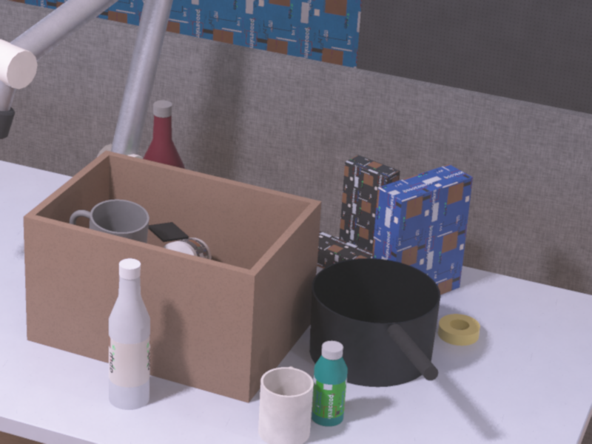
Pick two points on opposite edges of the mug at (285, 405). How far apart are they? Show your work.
Actual size: about 7.3 cm
Edge pixels: (260, 404), (311, 406)
Size in the image = sqrt((311 - 260)^2 + (406 - 404)^2) = 51 px
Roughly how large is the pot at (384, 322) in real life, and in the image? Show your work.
Actual size: about 19.2 cm
Edge pixels: (311, 320), (436, 324)
Size in the image = sqrt((436 - 311)^2 + (324 - 320)^2) = 125 px
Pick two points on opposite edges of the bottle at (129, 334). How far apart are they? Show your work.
Actual size: about 5.8 cm
Edge pixels: (109, 334), (149, 334)
Size in the image = 149 - 109 = 40 px
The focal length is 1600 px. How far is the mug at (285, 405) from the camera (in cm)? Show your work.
Depth = focal length * actual size / size in the image = 1600 * 7.3 / 51 = 229.0 cm
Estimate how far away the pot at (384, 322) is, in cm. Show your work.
Depth = focal length * actual size / size in the image = 1600 * 19.2 / 125 = 245.8 cm
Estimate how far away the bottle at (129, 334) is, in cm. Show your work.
Depth = focal length * actual size / size in the image = 1600 * 5.8 / 40 = 232.0 cm
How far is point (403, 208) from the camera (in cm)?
254.5
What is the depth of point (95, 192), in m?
2.590
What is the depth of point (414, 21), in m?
4.267
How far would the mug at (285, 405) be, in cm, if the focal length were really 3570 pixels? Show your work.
Depth = focal length * actual size / size in the image = 3570 * 7.3 / 51 = 511.0 cm
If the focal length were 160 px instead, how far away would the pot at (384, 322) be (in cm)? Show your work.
Depth = focal length * actual size / size in the image = 160 * 19.2 / 125 = 24.6 cm
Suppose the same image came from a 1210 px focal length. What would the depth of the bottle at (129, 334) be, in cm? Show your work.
Depth = focal length * actual size / size in the image = 1210 * 5.8 / 40 = 175.4 cm
